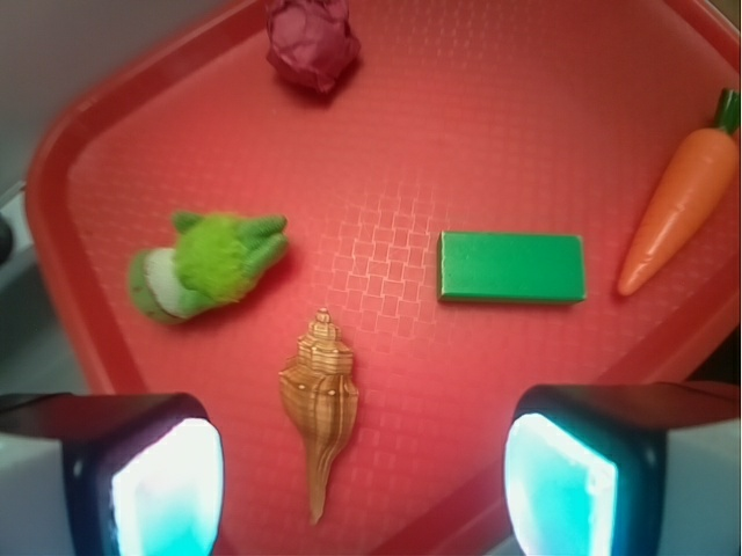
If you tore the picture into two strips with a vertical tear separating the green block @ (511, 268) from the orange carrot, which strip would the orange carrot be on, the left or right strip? Right
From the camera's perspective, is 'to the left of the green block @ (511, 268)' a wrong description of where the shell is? No
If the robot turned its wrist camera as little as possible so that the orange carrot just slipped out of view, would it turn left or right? Left
